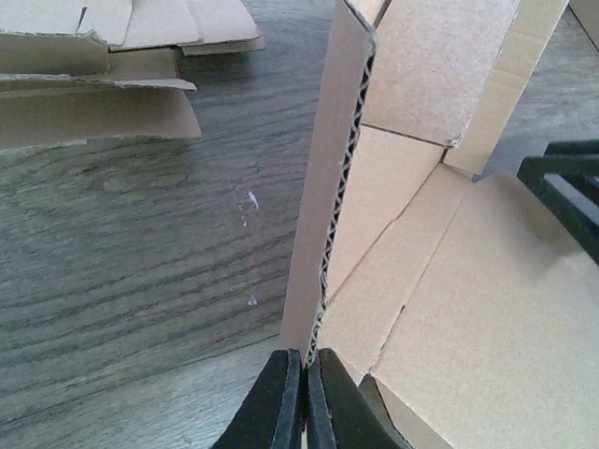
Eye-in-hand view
Check the photo: how much farther is point (245, 13) than point (517, 404)?
I'd say 98 mm.
Identify the one closer to the camera: point (201, 416) or point (160, 162).
Should be point (201, 416).
Point (497, 345) vs point (561, 84), which is nearer the lens?
Point (497, 345) is closer to the camera.
Tell me how far into the scene point (160, 56) sits, measured from the camera.
Maybe 269 mm.
I need the actual distance from point (201, 416) to point (245, 13), not the on-screen one.
Around 257 mm, point to point.
Give the 3D distance separating point (497, 345) and point (160, 56).
Looks like 260 mm.
